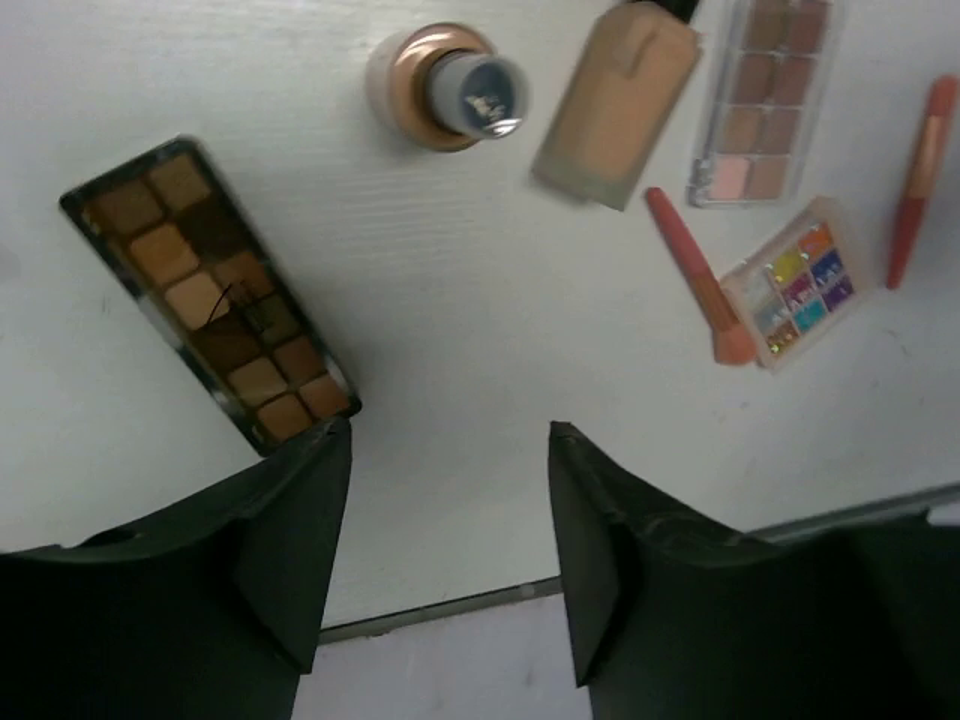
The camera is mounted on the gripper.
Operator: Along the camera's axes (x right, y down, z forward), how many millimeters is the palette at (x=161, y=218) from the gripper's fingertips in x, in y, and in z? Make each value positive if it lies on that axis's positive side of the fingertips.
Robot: (-107, -71, 64)
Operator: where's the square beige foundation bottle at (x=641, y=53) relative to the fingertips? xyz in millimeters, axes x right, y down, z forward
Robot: (68, -130, 61)
